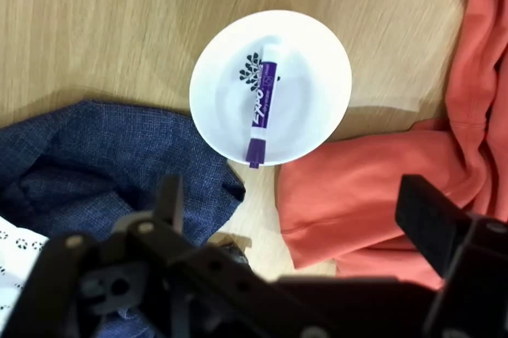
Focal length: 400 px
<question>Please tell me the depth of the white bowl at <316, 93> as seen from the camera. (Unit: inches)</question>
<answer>The camera is 15.5 inches from the white bowl at <316, 93>.</answer>
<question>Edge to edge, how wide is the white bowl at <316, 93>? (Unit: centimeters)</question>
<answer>Best guess: 14.5 centimeters.</answer>
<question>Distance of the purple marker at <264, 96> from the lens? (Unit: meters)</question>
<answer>Roughly 0.366 meters.</answer>
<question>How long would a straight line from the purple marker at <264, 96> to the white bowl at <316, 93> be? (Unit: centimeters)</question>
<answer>roughly 6.1 centimeters</answer>
